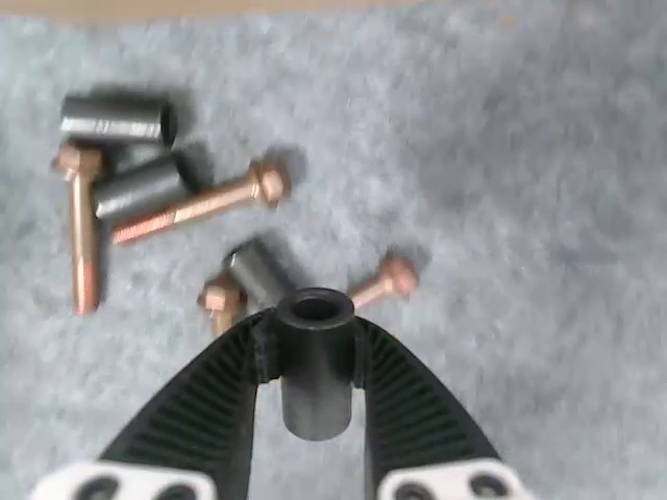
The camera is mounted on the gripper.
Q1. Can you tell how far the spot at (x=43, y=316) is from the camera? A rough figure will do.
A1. It's roughly 21 cm from the lens.

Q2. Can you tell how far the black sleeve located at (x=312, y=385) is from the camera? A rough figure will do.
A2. It's roughly 12 cm from the lens.

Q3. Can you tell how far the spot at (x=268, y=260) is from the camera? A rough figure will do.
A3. It's roughly 19 cm from the lens.

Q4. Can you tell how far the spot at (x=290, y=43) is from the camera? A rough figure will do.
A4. It's roughly 17 cm from the lens.

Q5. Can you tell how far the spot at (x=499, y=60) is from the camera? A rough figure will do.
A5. It's roughly 17 cm from the lens.

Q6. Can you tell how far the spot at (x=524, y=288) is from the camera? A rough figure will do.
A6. It's roughly 21 cm from the lens.

